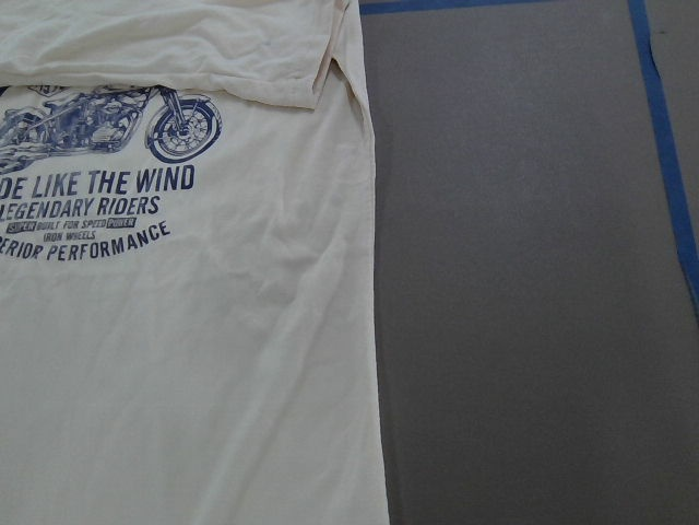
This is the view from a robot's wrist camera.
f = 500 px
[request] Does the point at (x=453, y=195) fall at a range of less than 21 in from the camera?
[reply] yes
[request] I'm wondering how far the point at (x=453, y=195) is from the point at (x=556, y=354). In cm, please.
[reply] 10.3 cm
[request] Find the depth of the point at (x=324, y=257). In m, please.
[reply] 0.287 m
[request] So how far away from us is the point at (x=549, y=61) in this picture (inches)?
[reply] 12.5 in
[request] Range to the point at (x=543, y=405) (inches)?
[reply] 9.6 in
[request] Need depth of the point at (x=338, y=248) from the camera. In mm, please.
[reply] 288 mm
